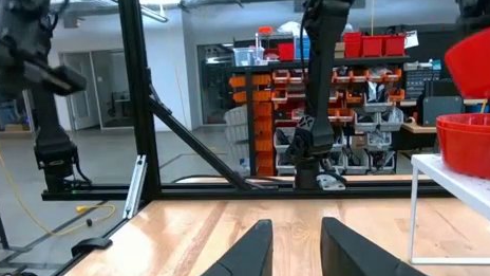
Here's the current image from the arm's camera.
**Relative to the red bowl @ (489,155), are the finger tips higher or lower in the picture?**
Lower

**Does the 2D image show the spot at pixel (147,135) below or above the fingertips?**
Above

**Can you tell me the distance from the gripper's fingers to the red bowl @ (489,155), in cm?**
Approx. 29.2 centimeters

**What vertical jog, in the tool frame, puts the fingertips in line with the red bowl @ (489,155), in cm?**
Down by 4.1 centimeters

